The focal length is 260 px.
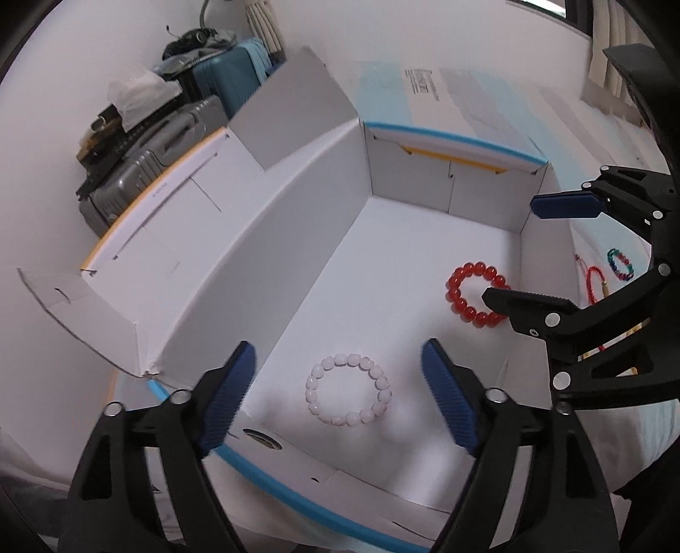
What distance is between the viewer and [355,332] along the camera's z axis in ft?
0.821

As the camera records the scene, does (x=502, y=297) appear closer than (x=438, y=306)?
Yes

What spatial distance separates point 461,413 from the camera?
0.210 feet

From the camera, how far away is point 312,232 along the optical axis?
260 millimetres

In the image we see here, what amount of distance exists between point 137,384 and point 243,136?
0.415 meters

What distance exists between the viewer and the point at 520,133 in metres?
0.186

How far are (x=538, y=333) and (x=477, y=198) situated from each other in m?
0.238

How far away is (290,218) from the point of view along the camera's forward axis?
22.3cm

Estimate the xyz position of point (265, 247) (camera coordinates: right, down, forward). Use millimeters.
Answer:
(-58, -25, 205)

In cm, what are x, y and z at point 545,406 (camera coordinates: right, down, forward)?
(12.0, 7.3, 10.1)

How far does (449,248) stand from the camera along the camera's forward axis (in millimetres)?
288

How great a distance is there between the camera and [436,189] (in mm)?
299

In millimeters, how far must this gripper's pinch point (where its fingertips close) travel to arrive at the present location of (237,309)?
102

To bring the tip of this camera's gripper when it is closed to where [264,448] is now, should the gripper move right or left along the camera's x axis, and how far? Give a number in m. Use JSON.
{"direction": "left", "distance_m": 0.049}

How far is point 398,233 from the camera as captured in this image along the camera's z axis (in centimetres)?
31.3

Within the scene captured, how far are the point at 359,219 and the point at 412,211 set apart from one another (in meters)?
0.072

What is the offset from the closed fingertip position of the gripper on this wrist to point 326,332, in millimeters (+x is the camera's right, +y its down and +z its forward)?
(-11, 18, 124)

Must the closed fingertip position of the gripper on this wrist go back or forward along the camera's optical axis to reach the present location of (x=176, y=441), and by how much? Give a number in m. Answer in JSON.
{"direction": "back", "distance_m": 0.082}

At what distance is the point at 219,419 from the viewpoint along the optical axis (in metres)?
0.068

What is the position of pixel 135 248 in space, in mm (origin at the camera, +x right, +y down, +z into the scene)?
(-283, -43, 284)

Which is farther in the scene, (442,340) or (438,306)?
(438,306)

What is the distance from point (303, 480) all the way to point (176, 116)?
2.494 feet

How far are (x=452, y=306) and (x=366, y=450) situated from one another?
15.7 centimetres

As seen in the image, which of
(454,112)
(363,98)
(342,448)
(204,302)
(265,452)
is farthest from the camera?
(363,98)

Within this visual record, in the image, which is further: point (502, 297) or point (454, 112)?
point (454, 112)

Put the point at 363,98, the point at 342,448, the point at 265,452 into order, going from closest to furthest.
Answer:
the point at 265,452 < the point at 342,448 < the point at 363,98

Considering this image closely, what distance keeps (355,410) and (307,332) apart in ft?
0.300
